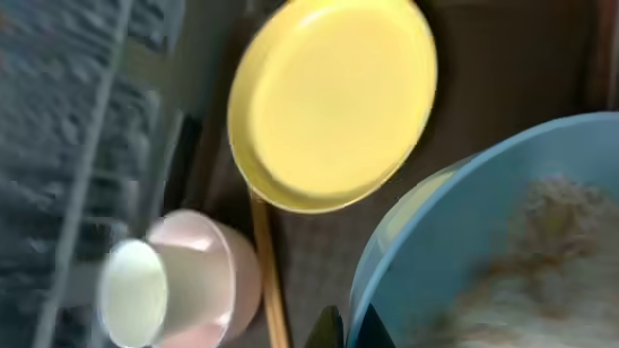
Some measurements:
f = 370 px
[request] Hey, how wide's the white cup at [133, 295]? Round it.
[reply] I'd put it at 6 cm.
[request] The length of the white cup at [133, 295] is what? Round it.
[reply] Somewhere around 10 cm.
